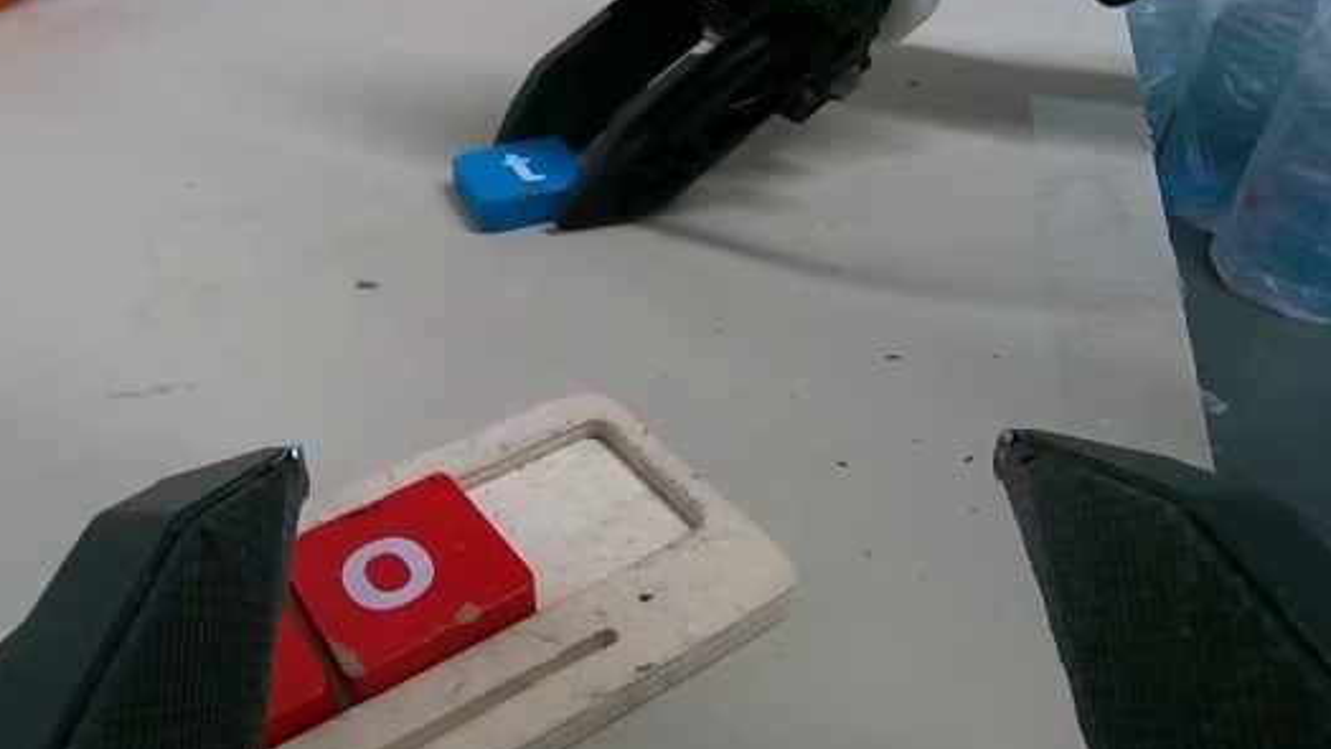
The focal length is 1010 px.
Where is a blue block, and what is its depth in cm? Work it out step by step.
Location: (511, 184)
Edges: (460, 197), (580, 173)
Span in pixels = √((580 − 460)² + (197 − 173)²) = 122 px
True span ≈ 3.2 cm
Distance = focal length × true span / span in pixels = 1010 × 3.2 / 122 = 26.5 cm
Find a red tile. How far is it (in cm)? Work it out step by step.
Location: (405, 582)
Edges: (317, 627), (498, 533)
Span in pixels = √((498 − 317)² + (627 − 533)²) = 204 px
True span ≈ 3.2 cm
Distance = focal length × true span / span in pixels = 1010 × 3.2 / 204 = 15.8 cm
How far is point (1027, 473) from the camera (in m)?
0.10
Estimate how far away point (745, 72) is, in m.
0.24
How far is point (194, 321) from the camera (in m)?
0.23
